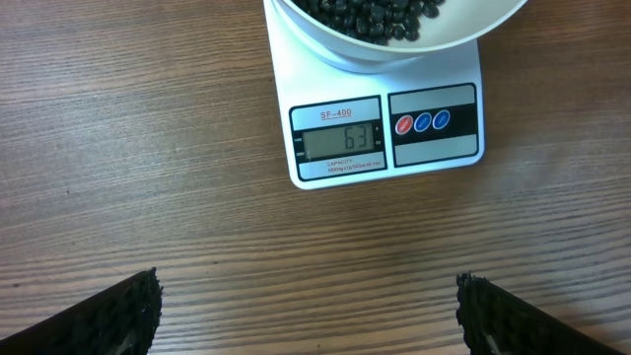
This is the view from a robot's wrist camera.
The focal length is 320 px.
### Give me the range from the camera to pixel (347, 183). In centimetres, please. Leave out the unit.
26.0

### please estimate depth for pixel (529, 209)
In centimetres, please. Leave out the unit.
27.0

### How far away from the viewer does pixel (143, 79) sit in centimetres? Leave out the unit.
24.6

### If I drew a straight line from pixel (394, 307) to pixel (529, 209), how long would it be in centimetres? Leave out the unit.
14.2

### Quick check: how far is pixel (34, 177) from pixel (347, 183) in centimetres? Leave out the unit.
24.4

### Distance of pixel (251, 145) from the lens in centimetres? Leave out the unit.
25.3

